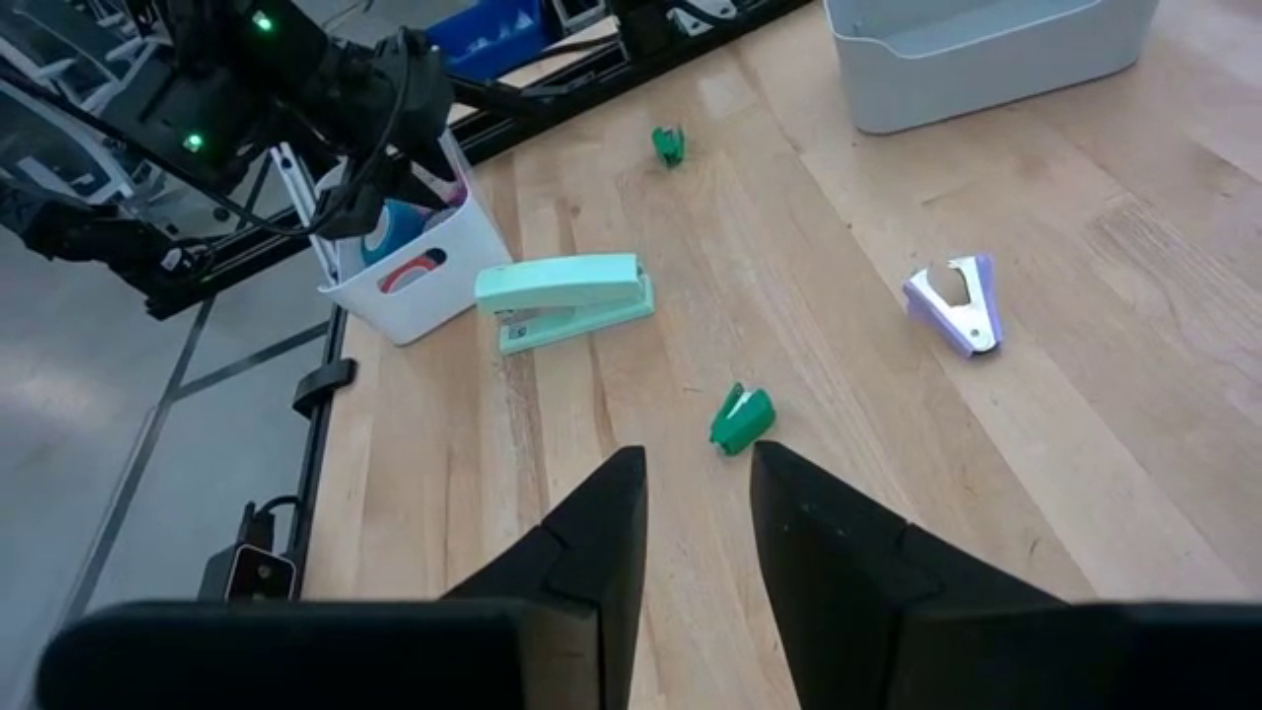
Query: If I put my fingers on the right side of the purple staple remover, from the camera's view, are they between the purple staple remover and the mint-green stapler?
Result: No
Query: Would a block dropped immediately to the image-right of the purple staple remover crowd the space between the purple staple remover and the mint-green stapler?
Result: No
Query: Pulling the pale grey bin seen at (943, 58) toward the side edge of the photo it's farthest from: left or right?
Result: Left
